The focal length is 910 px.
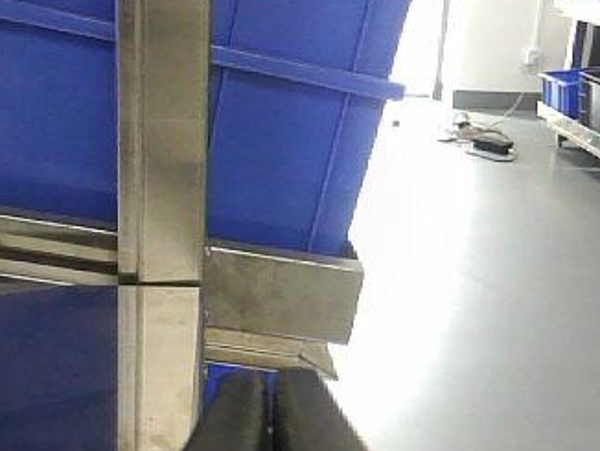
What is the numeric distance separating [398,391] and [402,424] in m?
0.154

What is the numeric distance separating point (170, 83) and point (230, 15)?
110mm

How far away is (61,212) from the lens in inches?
29.36

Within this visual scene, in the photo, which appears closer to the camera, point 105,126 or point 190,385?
point 190,385

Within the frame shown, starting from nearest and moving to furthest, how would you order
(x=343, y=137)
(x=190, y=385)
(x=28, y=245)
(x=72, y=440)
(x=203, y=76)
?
(x=72, y=440) → (x=190, y=385) → (x=203, y=76) → (x=28, y=245) → (x=343, y=137)

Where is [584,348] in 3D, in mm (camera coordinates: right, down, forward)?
(817, 356, 2671)

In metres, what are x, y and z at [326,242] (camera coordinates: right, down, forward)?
(0.023, 0.014, 0.786)

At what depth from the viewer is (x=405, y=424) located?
2.244 m

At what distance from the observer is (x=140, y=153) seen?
0.644 m

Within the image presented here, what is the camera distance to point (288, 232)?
77.8 centimetres

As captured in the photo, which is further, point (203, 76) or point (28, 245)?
point (28, 245)

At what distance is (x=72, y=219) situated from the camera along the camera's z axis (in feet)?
2.320

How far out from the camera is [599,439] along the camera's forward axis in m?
2.220

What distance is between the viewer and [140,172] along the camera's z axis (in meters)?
0.649

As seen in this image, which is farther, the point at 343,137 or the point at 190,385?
the point at 343,137

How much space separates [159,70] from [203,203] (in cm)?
10.1

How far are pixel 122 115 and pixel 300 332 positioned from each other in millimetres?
241

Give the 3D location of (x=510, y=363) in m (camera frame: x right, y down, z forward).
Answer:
(0.584, 0.384, 2.565)

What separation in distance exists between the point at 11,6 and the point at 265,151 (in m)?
0.228

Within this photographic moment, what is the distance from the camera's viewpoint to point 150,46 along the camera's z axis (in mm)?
619

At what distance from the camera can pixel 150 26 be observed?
61.5cm

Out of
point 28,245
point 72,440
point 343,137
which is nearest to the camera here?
point 72,440

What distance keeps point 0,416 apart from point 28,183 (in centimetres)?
29.5
